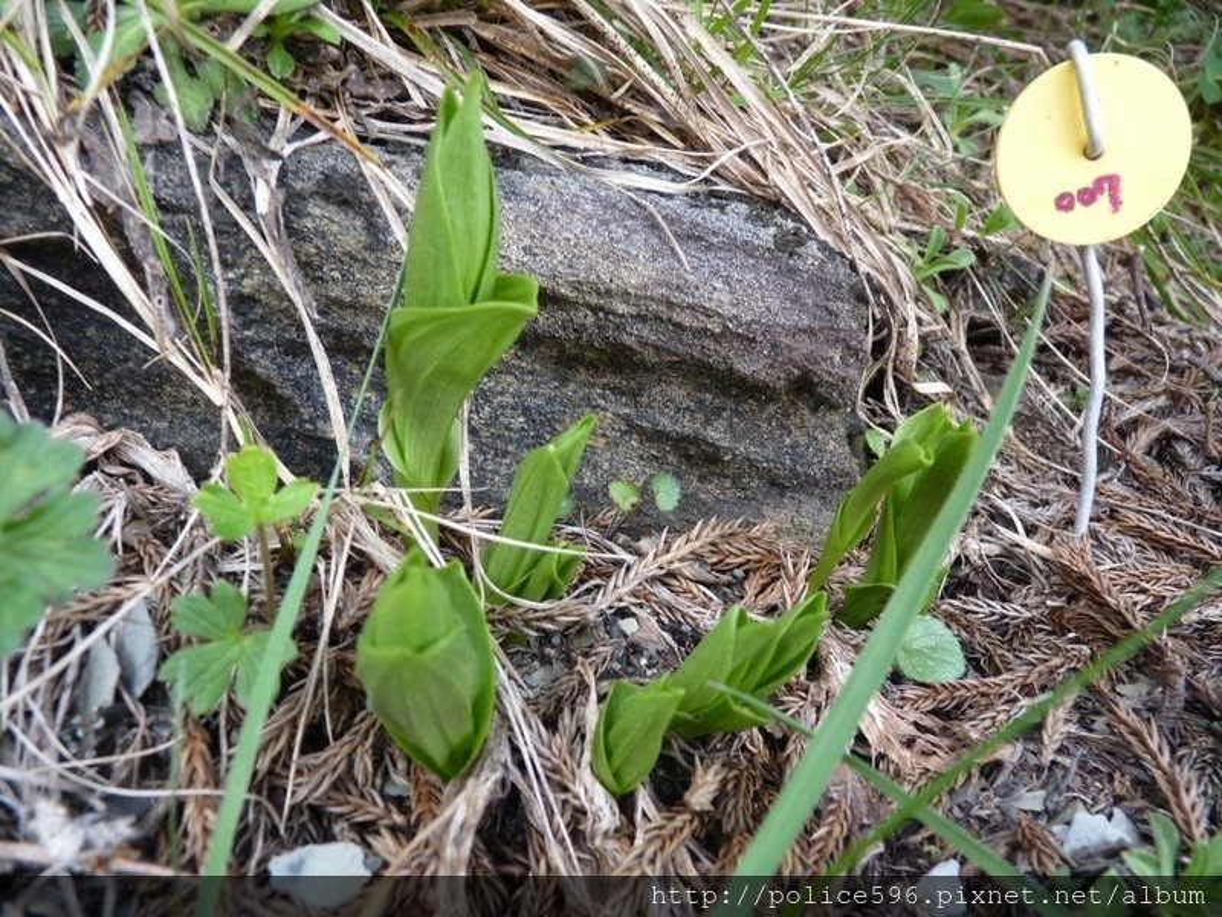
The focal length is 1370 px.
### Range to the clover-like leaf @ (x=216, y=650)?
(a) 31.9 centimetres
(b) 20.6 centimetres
(b) 20.6 centimetres

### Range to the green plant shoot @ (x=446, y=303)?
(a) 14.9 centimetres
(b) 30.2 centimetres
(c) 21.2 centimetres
(c) 21.2 centimetres

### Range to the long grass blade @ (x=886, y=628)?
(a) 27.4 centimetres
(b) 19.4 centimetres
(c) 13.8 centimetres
(b) 19.4 centimetres

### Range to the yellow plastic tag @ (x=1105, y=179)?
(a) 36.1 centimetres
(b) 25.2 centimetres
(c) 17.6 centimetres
(b) 25.2 centimetres

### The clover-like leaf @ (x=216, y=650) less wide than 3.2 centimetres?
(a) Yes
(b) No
(a) Yes

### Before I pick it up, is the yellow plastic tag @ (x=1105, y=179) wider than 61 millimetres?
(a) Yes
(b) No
(b) No

